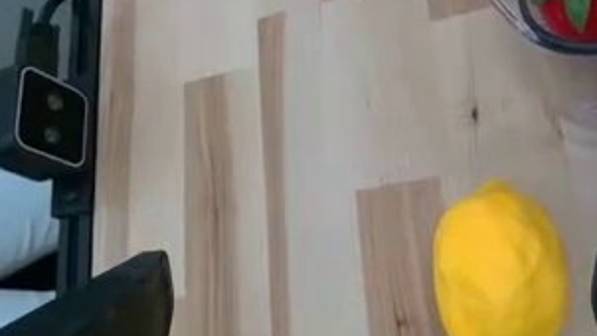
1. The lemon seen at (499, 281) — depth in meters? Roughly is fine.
About 0.21 m
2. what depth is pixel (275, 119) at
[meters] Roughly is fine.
About 0.31 m
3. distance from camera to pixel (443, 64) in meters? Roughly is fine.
About 0.29 m
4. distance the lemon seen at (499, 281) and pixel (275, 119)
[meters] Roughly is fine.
About 0.14 m
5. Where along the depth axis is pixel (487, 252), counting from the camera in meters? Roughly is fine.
About 0.21 m
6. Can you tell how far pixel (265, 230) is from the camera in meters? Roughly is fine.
About 0.30 m
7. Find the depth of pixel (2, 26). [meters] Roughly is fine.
About 1.13 m
